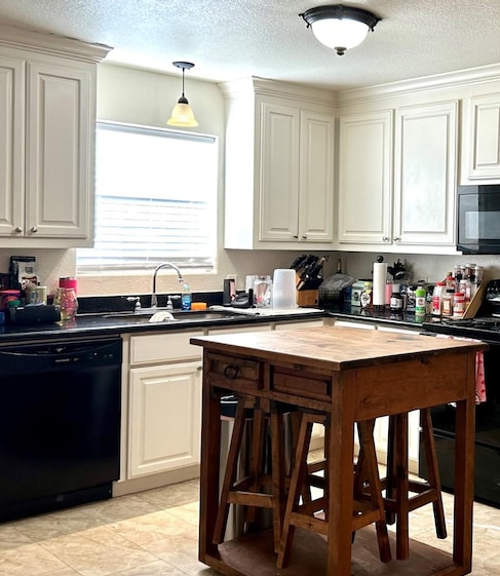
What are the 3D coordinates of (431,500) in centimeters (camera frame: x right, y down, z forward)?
(72, 84, 291)

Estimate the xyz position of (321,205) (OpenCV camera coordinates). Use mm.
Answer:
(504, -576, 5108)

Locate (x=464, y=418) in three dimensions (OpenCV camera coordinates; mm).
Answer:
(841, 510, 2877)

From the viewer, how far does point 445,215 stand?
4.50m

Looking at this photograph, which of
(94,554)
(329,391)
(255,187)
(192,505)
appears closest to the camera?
(329,391)

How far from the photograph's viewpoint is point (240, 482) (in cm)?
298

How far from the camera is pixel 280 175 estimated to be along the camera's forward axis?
4867 millimetres

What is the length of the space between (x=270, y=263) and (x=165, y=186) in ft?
3.36

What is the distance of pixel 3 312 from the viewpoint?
380 cm

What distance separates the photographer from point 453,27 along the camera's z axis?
343 cm

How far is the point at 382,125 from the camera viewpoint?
485cm

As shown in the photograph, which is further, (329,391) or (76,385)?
(76,385)

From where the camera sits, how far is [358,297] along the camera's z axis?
16.9ft

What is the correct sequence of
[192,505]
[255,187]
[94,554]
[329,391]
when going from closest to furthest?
[329,391], [94,554], [192,505], [255,187]

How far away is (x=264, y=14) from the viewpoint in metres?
3.29

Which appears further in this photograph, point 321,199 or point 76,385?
point 321,199

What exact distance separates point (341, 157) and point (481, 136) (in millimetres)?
1132

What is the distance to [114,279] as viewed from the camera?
14.7ft

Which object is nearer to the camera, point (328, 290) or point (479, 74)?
point (479, 74)

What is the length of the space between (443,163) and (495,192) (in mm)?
449

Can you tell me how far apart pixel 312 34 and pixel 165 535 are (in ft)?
8.21

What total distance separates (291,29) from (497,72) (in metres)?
1.38

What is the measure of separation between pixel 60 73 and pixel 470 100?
93.5 inches
